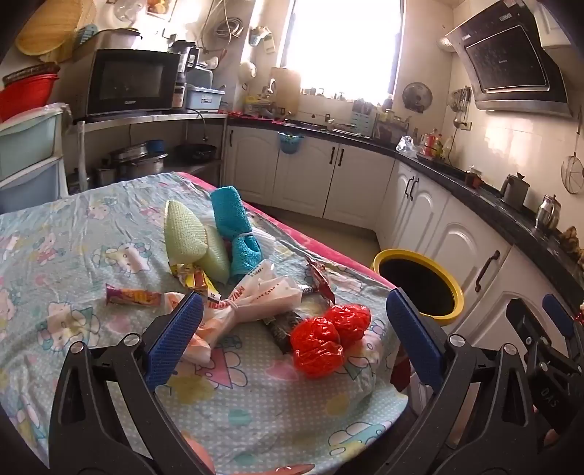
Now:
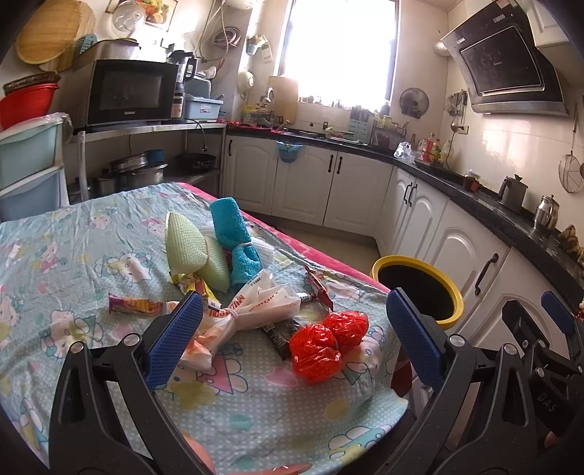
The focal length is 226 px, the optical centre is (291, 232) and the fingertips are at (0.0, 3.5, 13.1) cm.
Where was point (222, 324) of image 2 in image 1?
[222, 316]
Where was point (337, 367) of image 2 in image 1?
[338, 361]
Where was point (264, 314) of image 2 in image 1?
[265, 306]
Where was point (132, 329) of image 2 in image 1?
[130, 322]
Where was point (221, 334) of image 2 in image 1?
[220, 326]
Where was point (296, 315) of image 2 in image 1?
[297, 308]
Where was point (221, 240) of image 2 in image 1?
[221, 230]
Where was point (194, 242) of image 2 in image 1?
[193, 232]
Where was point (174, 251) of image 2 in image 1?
[174, 241]
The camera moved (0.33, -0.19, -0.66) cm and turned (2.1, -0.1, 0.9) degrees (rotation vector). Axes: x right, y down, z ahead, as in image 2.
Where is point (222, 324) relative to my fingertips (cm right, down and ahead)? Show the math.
In image 1: (222, 316)
Lens distortion: small
Without the rotation = (222, 316) rotated by (-2.1, 0.1, -0.9) degrees = (223, 327)
Shift in y = 327 - 324 = 3 px, too small to triangulate
Depth ≈ 21.8 cm
Right of the camera ≈ -7.3 cm
Down from the camera ≈ 9.8 cm
Offset = (right, down, depth) - fingertips = (-7.3, 9.8, 21.8) - (0.0, 3.5, 13.1) = (-7.3, 6.3, 8.7) cm
Is that point where the fingertips would close? no
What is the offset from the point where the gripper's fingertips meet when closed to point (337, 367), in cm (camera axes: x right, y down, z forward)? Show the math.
In image 1: (338, 361)
Lens distortion: too large to triangulate
Depth ≈ 18.9 cm
Right of the camera ≈ 4.4 cm
Down from the camera ≈ 13.2 cm
Offset = (right, down, depth) - fingertips = (4.4, 13.2, 18.9) - (0.0, 3.5, 13.1) = (4.4, 9.7, 5.8) cm
Is that point where the fingertips would close? no
